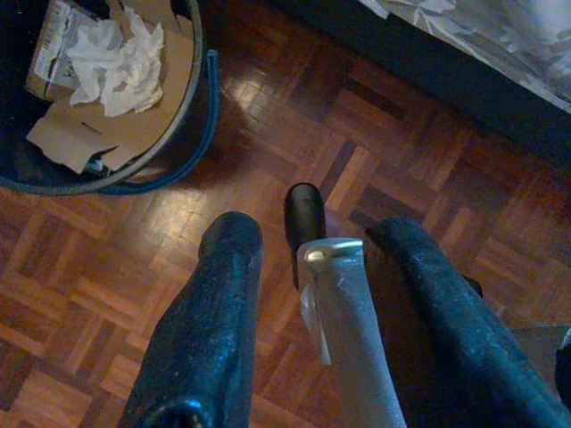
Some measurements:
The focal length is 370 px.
**Find the parquet floor and give the pixel.**
column 107, row 267

**The point at column 98, row 207 is how far from the camera?**
25 inches.

